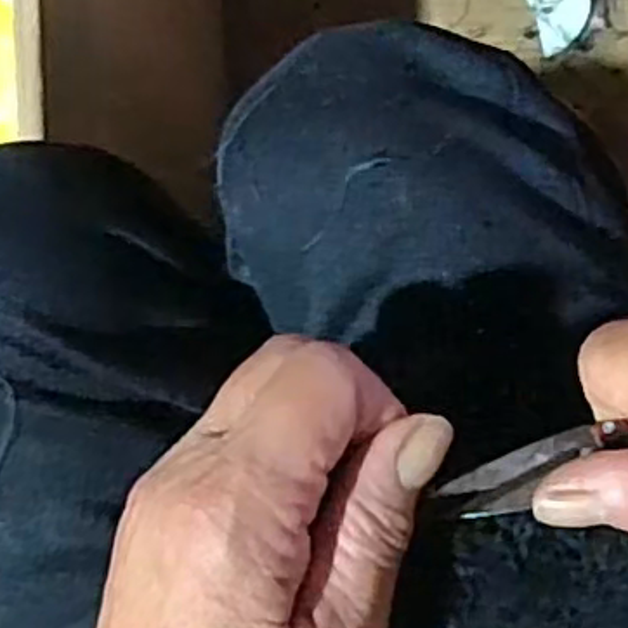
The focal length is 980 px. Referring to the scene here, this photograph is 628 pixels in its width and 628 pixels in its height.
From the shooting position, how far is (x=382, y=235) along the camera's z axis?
0.285 m

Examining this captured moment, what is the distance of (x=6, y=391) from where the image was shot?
0.291 metres

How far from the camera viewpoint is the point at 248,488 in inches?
8.26

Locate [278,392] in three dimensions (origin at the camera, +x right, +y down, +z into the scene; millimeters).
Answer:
(-7, 17, 225)

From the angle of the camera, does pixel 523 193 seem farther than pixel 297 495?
Yes

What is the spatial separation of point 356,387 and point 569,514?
57 millimetres

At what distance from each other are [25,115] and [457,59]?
21.4cm

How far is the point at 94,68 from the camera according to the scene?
0.489 m

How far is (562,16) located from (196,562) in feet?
1.907

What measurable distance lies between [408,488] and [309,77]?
0.439 ft

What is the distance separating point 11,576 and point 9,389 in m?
0.058

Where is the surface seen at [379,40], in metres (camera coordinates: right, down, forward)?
(0.020, -0.083, 0.295)

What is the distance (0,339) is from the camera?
290 mm

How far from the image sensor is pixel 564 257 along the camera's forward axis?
30.2 cm

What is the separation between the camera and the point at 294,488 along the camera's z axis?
0.696 ft

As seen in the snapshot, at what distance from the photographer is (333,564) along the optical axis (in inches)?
8.62

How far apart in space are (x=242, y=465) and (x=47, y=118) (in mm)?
276

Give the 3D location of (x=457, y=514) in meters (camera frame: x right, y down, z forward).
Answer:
(0.036, 0.050, 0.246)

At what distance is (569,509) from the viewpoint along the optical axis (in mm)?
221
